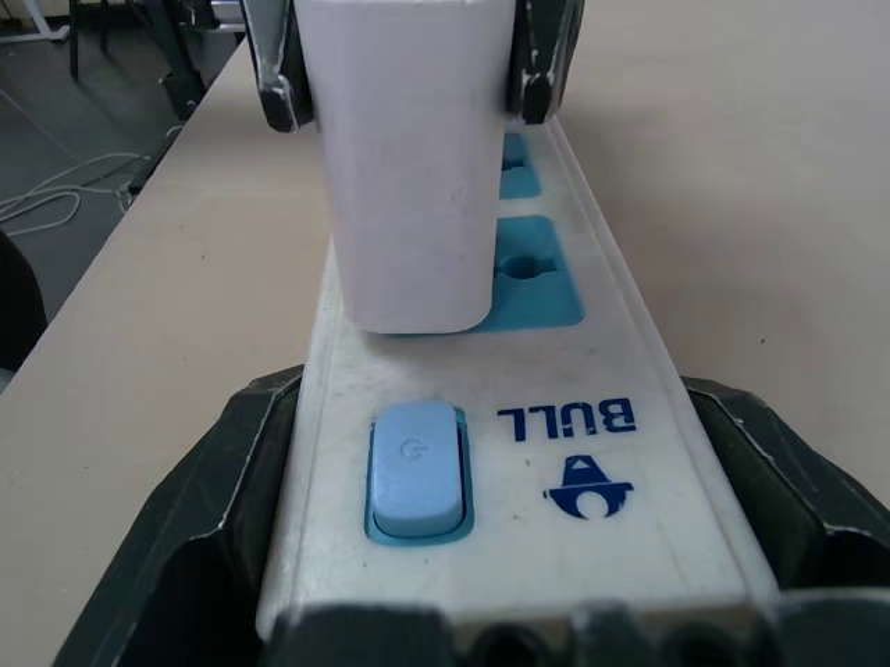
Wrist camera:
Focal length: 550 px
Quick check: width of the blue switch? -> I'd put it at 0.4 in.
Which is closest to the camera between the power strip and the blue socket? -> It looks like the power strip is nearer.
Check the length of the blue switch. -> I make the blue switch about 0.7 in.
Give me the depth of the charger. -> Maybe 2.8 in.
